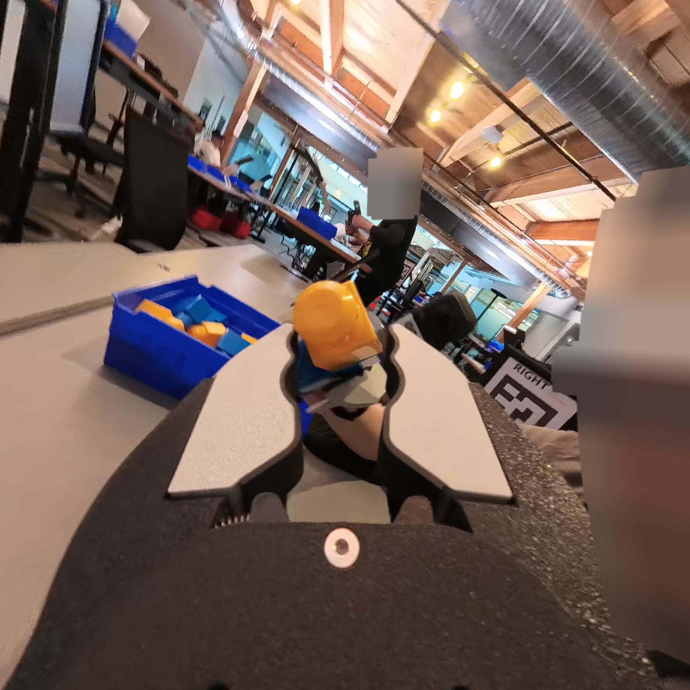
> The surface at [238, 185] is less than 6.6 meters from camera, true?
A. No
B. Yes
B. Yes
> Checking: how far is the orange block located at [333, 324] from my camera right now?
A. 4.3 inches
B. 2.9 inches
A. 4.3 inches
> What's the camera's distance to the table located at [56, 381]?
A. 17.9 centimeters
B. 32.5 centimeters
B. 32.5 centimeters
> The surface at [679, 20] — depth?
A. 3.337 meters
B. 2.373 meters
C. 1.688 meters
C. 1.688 meters
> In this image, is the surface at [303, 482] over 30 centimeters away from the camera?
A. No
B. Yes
B. Yes
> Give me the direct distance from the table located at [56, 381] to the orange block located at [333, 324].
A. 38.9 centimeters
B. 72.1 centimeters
A. 38.9 centimeters
